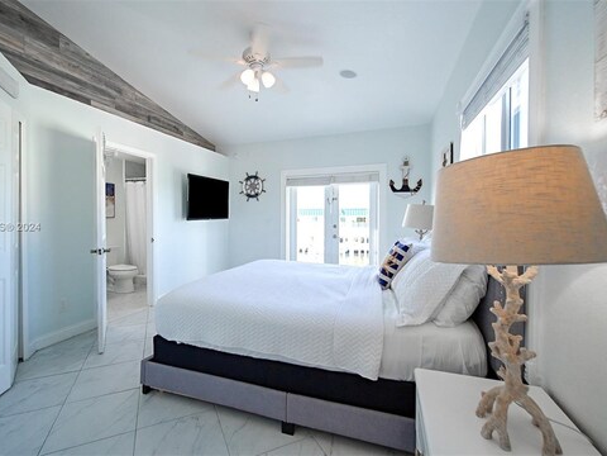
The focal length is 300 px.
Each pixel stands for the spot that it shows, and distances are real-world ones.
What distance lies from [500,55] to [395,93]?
1.99 m

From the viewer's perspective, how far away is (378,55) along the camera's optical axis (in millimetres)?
2854

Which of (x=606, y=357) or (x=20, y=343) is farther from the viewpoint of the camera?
(x=20, y=343)

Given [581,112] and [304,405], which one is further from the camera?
[304,405]

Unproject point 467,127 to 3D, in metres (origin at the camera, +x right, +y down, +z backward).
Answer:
(1.23, -0.76, -2.34)

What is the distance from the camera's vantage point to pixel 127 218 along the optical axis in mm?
5093

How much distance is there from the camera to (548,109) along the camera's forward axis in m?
1.14

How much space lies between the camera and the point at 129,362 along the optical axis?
91.0 inches

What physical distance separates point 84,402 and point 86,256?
165 centimetres

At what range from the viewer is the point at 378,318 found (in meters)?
1.55

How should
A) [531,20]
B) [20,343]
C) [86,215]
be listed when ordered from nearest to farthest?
[531,20] < [20,343] < [86,215]

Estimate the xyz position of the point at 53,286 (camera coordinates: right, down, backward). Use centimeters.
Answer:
(-239, 56, -264)

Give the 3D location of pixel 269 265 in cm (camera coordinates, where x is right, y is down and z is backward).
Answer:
(-36, 38, -299)

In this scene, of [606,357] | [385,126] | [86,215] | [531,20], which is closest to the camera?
[606,357]

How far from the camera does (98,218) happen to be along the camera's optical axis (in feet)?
7.94

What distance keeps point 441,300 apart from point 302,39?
248cm

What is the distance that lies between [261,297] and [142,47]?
9.79ft

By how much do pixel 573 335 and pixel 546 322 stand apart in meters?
0.14

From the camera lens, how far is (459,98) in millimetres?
2639

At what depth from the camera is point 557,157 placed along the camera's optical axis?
2.22 ft

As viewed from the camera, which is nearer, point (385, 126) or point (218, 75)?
point (218, 75)

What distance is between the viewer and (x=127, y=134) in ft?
10.7

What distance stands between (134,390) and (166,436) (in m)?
0.56
